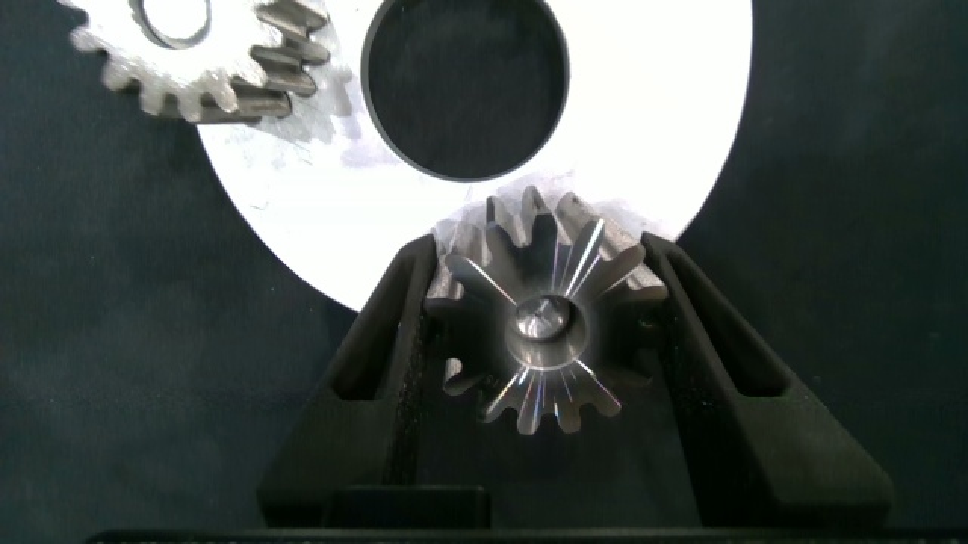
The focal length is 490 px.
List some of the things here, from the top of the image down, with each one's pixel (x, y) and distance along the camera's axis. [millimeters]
- white ring disc: [646, 127], 119 mm
- metal spur gear: [528, 299], 96 mm

